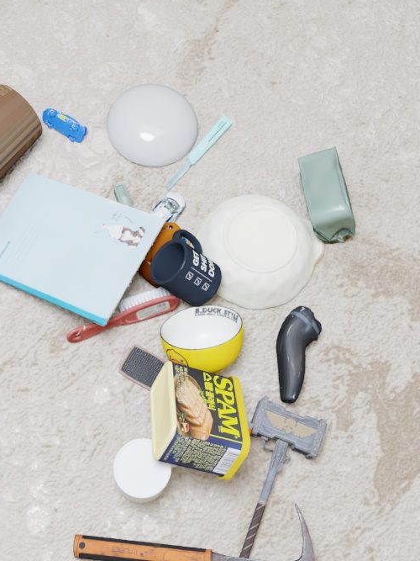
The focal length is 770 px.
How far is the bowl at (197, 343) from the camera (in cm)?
108.8
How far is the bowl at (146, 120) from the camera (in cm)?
123.4
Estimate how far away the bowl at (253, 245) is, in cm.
116.4
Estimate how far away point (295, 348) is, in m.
1.086
